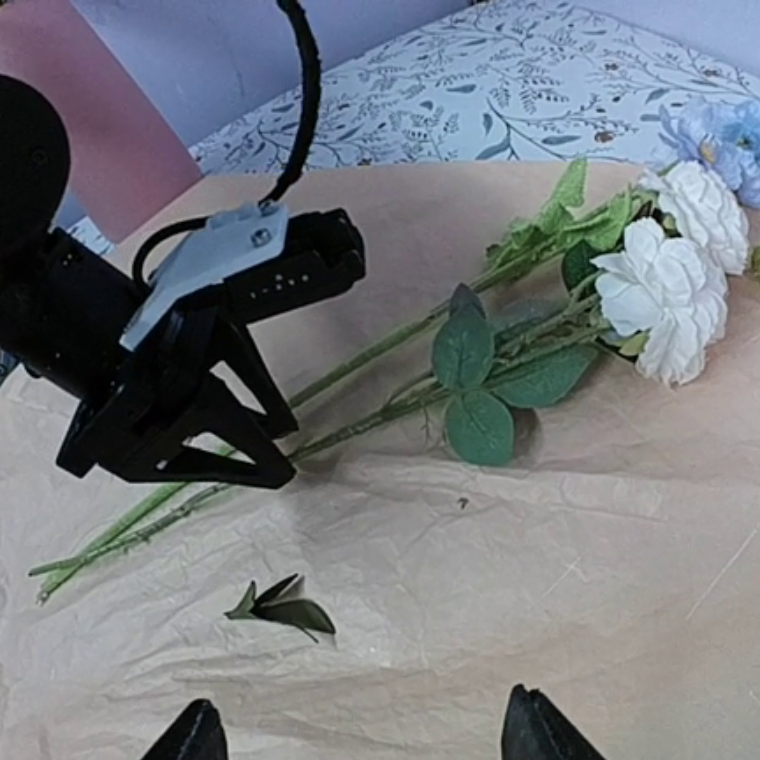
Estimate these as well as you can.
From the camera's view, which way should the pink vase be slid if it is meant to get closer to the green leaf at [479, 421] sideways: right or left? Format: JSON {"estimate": "right"}
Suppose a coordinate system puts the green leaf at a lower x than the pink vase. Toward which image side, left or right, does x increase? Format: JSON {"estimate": "left"}
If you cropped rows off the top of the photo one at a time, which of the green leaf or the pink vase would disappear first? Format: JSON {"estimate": "the pink vase"}
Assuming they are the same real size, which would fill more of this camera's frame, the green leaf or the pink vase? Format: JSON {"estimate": "the green leaf"}
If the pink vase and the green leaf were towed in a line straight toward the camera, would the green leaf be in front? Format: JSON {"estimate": "yes"}
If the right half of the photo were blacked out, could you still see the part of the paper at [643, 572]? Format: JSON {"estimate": "no"}
